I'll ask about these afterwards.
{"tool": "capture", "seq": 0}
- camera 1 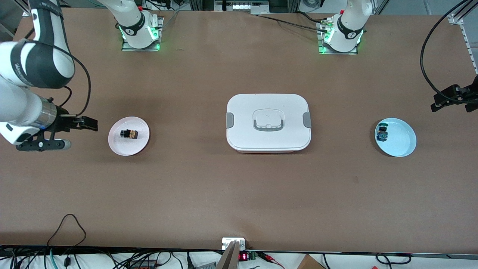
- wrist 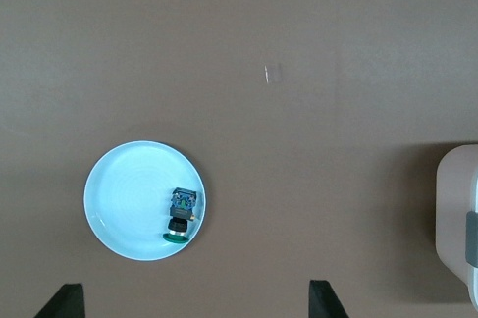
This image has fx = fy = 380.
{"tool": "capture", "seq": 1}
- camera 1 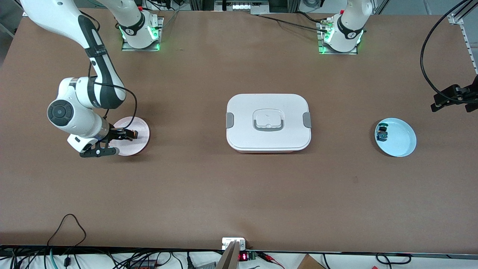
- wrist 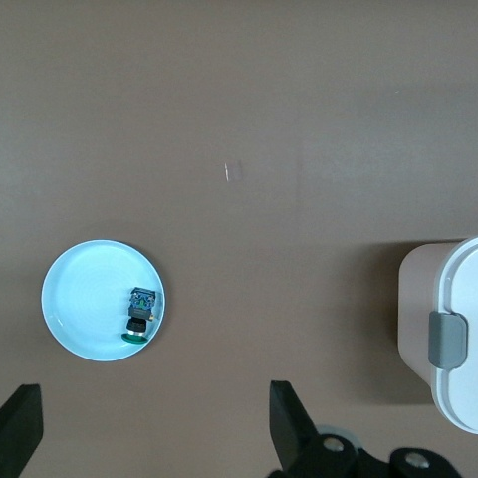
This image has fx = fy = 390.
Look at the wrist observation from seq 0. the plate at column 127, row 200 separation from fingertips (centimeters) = 44.8
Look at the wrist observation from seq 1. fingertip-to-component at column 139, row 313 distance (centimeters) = 40.5
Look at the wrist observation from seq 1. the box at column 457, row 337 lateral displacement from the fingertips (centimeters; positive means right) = 32.1
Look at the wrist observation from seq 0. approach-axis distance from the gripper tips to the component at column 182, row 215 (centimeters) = 39.3
